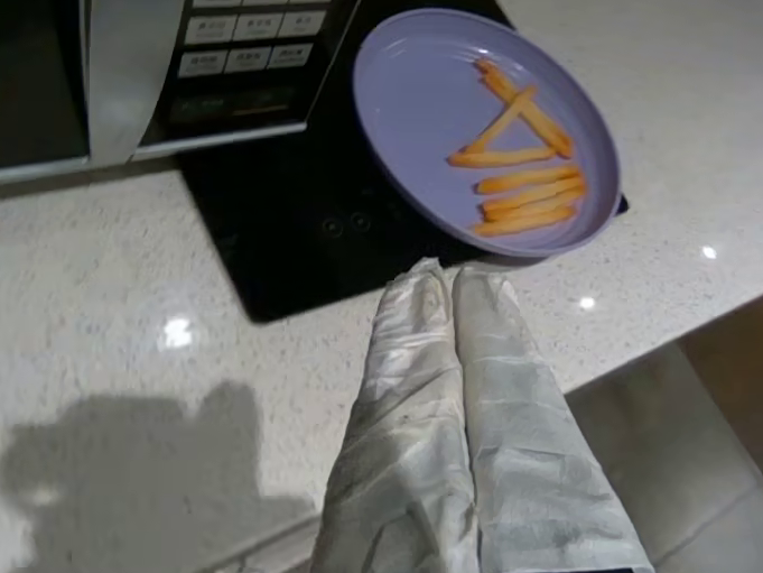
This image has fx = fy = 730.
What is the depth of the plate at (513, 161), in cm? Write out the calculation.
Actual size ≈ 19.4 cm
Endpoints: (377, 25), (591, 239)
Size in pixels = √((591 - 377)² + (239 - 25)²) = 303 px
Depth = focal length × actual size / size in pixels = 730 × 19.4 / 303 = 46.7 cm
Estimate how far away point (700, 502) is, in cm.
149.3
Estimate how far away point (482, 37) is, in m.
0.521
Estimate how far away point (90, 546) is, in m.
0.314
